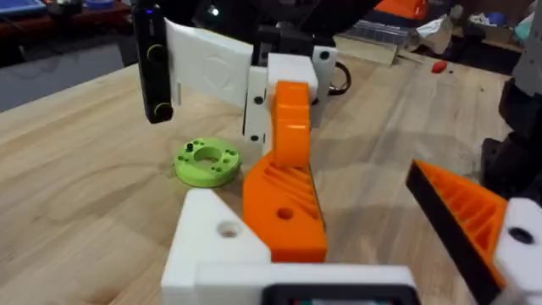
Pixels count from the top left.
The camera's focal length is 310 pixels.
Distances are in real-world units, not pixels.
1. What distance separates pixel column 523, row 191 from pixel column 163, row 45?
472 millimeters
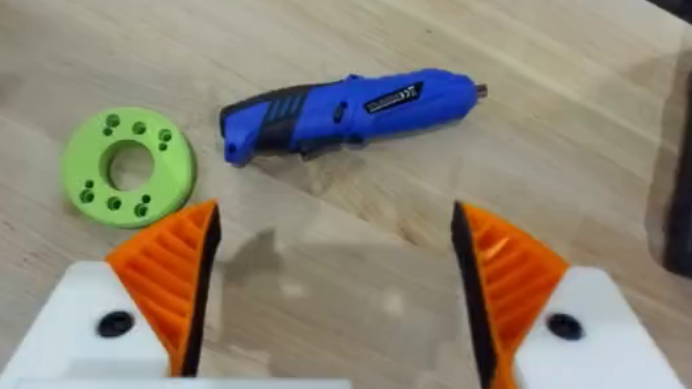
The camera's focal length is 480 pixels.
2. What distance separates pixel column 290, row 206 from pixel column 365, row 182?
65 millimeters
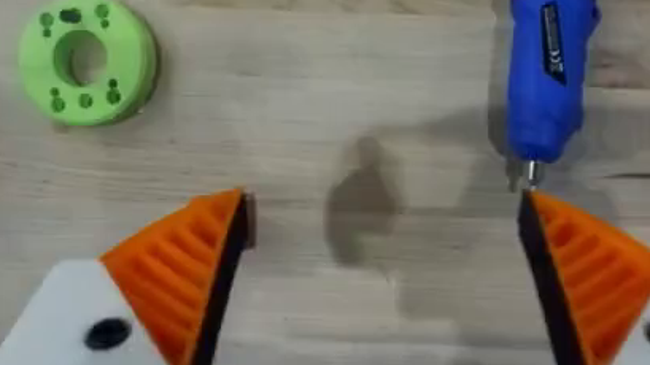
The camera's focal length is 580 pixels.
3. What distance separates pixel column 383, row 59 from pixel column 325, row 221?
120 millimeters
